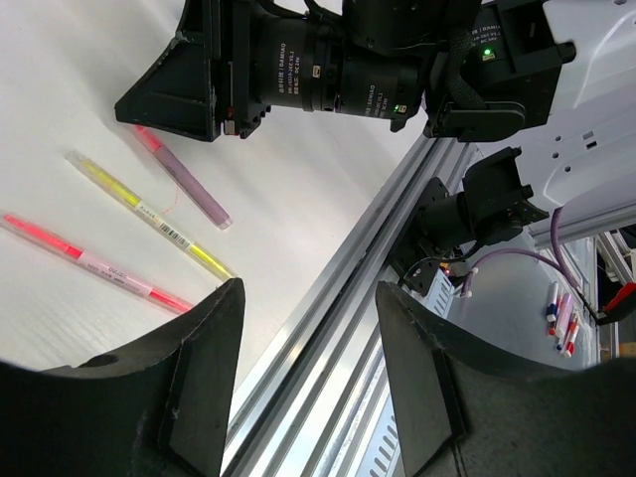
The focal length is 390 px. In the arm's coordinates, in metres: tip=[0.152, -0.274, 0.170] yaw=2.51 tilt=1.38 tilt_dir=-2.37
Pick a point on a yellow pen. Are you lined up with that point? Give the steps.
Yellow pen: at (111, 186)
Going straight down, the gripper lands at: (165, 350)
Offset right in the picture ~ -0.059 m
Offset up in the picture ~ 0.104 m
Picture right, in the arm's axes = (cos(yaw), sin(yaw)) = (cos(2.51), sin(2.51)) = (-0.807, 0.590)
Picture up, in the arm's axes = (-sin(yaw), cos(yaw)) = (-0.590, -0.807)
Move = offset right * picture right + offset up * picture up = -0.059 * (-0.807, 0.590) + 0.104 * (-0.590, -0.807) = (-0.014, -0.119) m
Target = tip + move = (0.152, -0.274) + (-0.014, -0.119) = (0.138, -0.393) m
Length of the move = sqrt((-0.014)**2 + (-0.119)**2) = 0.120 m
Lined up (within 0.02 m)? 0.120 >= 0.02, so no
